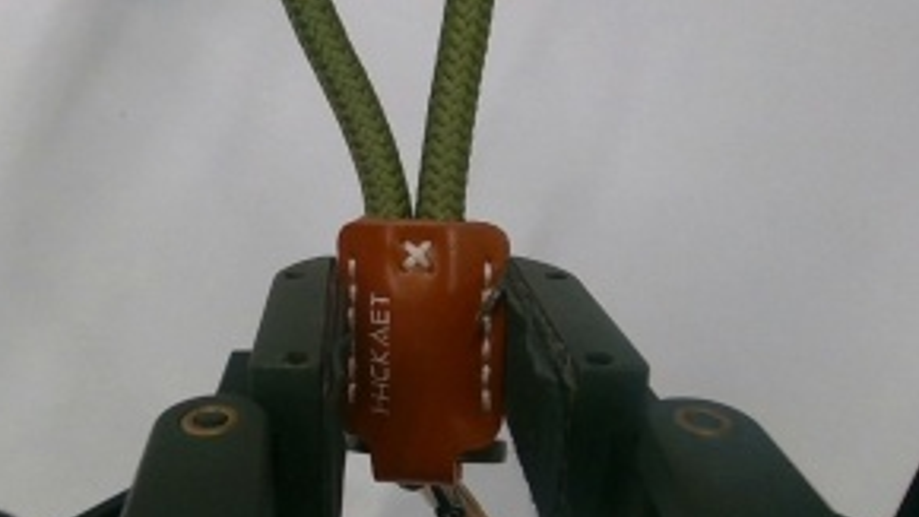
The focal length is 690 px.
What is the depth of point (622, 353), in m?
0.081
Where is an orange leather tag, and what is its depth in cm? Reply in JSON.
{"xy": [419, 268], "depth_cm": 9.8}
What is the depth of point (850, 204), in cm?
21.9
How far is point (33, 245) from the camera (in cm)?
22.5
